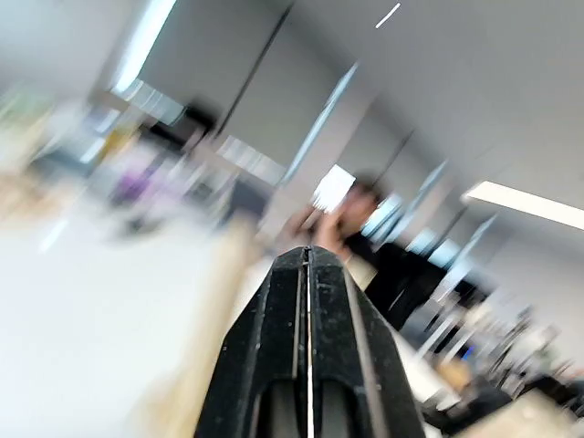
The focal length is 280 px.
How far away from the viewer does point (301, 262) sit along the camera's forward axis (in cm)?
7.8

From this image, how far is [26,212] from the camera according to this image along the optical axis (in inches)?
16.95

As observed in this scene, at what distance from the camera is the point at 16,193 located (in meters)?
0.426

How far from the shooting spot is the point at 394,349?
0.058m

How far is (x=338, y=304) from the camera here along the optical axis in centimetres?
6.2

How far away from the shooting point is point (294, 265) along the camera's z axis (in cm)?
7.7

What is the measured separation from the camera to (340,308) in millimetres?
61
